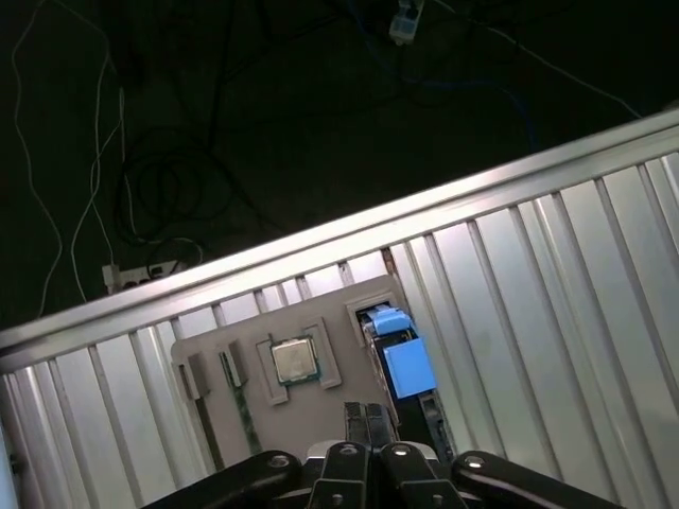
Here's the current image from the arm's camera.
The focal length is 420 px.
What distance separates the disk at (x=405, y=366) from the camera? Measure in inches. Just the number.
8.3

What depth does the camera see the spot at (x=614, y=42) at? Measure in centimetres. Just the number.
120.7

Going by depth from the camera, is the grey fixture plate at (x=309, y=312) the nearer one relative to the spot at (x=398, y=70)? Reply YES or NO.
YES.

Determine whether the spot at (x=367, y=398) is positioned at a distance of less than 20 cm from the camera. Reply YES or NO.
NO.

